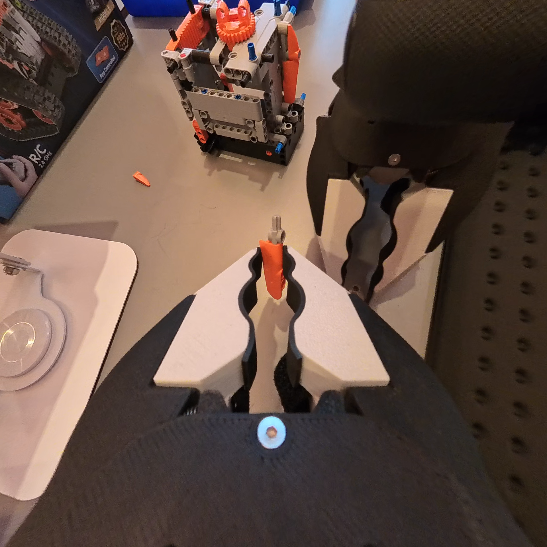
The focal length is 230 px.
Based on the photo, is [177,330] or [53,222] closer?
[177,330]

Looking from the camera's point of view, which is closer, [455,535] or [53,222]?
[455,535]

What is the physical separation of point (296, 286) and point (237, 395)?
0.14 metres

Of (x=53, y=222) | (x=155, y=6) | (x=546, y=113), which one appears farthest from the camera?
(x=155, y=6)

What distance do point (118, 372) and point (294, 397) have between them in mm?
155

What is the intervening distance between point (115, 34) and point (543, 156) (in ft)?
1.70

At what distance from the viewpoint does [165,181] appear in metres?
0.26

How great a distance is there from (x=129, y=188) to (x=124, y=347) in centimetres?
17.9

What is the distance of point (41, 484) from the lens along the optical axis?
186mm

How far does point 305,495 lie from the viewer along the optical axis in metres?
0.04

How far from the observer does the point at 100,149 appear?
11.38 inches

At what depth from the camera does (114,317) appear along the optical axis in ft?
0.72

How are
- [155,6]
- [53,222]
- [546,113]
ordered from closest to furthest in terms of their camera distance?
[546,113]
[53,222]
[155,6]

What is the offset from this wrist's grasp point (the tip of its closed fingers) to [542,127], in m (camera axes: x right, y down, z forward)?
(0.240, -0.115, 0.053)

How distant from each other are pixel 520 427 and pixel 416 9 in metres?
0.23

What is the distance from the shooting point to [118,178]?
0.27 meters

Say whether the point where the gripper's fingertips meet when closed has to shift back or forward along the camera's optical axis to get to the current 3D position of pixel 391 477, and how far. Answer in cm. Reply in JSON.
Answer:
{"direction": "back", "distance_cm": 10.9}

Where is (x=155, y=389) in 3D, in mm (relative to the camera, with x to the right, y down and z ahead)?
(-32, 31, 62)

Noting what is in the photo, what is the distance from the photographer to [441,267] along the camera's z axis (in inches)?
8.04

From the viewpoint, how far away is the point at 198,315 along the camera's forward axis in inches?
3.31

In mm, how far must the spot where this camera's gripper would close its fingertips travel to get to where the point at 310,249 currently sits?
80

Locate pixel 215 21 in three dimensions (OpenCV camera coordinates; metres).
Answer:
(-0.050, -0.218, 0.198)

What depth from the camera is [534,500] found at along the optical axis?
0.14 meters

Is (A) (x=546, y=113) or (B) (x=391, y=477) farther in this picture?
(A) (x=546, y=113)

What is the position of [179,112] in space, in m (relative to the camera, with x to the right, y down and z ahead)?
(-0.120, -0.205, 0.293)

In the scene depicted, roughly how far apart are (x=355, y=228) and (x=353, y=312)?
0.16m

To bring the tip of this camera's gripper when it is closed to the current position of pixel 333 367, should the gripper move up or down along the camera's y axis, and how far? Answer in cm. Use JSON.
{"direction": "down", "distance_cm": 4.3}
